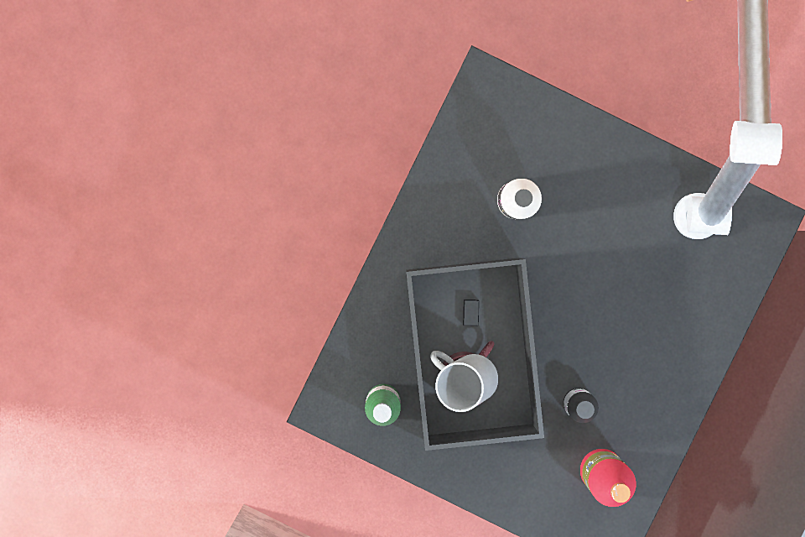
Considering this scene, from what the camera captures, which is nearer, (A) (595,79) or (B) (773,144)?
(B) (773,144)

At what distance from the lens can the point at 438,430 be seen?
11.224 ft

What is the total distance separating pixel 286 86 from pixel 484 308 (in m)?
0.846

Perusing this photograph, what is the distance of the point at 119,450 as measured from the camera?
4041 mm

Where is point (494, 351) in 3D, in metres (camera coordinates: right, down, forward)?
(0.161, 0.145, 3.418)

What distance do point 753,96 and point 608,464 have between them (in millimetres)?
696

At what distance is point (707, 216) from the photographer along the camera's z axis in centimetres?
320.7

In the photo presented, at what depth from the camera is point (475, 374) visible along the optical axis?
130.62 inches

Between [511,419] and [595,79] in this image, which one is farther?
[595,79]

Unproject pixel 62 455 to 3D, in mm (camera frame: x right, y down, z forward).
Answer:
(-705, 387, 4041)

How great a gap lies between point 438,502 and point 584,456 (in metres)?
0.683

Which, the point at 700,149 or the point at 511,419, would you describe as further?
the point at 700,149

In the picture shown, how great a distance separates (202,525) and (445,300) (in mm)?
928

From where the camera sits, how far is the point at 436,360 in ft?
10.673

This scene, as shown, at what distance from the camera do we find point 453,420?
3.421 meters

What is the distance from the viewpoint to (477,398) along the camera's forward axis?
3.321 m

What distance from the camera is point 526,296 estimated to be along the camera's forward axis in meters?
3.250
